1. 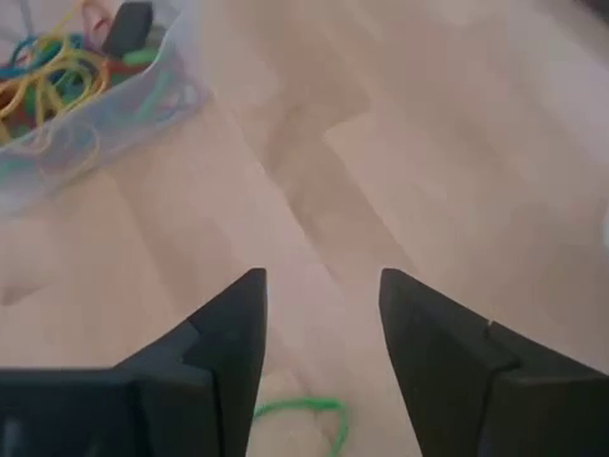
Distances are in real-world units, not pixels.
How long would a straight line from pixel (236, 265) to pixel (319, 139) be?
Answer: 10.7 centimeters
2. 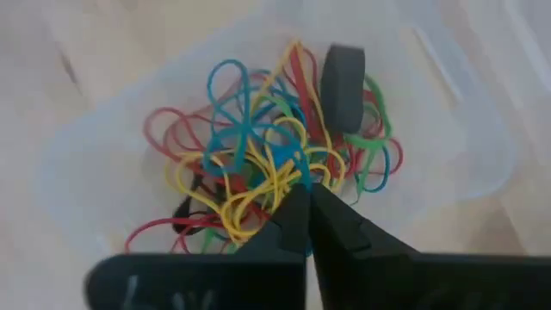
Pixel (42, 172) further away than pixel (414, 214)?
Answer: no
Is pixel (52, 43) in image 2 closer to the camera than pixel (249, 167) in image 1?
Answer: yes
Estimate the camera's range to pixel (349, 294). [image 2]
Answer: 5.8 centimeters
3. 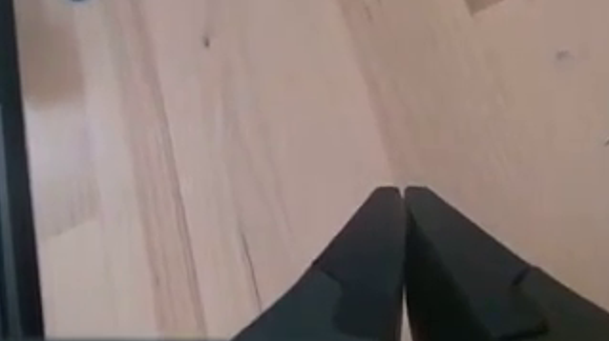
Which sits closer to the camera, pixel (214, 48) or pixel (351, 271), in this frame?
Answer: pixel (351, 271)
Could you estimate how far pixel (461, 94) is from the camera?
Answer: 21.4 centimeters
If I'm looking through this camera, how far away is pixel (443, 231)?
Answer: 8.5 centimeters
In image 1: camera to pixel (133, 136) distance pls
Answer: 29.1 centimeters
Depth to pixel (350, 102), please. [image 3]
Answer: 23.5 centimeters
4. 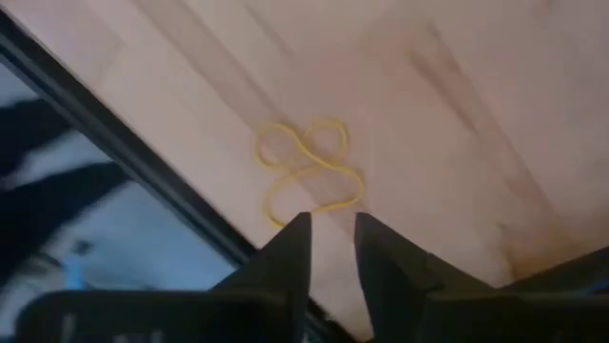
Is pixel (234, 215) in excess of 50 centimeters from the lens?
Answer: no
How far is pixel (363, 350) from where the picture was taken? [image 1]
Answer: 23.5 centimeters
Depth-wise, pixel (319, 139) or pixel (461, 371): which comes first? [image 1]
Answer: pixel (461, 371)
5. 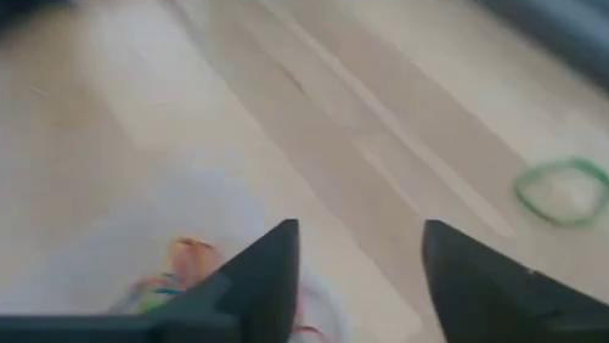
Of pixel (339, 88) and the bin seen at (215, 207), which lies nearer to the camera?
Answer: the bin seen at (215, 207)
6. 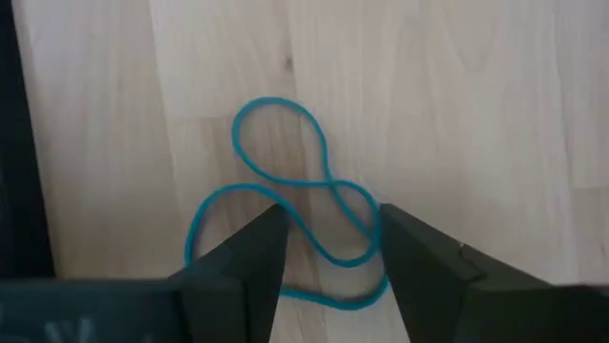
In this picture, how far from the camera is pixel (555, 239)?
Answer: 9.9 centimeters
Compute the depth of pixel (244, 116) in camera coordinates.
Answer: 9.5 centimeters
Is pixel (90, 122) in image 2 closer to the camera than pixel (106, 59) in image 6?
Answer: no
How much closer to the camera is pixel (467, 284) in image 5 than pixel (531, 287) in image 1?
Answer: 17.0 centimeters
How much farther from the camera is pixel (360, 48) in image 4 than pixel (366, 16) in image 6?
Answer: 7.3 centimeters
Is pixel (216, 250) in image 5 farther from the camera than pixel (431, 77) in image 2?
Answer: yes
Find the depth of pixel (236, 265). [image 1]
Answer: 25.5 centimeters
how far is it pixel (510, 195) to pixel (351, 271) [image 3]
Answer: 14.1 centimeters
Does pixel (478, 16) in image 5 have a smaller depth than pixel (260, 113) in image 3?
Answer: no
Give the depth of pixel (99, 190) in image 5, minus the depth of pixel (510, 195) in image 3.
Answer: 12.3 centimeters
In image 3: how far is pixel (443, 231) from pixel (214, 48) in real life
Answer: 20.7 centimeters
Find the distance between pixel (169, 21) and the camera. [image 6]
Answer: 9.3 centimeters
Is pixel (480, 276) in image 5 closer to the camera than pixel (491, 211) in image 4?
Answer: yes
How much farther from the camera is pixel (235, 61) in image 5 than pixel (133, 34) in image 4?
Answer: 19.7 centimeters
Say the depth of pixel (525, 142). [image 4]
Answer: 17.7 centimeters
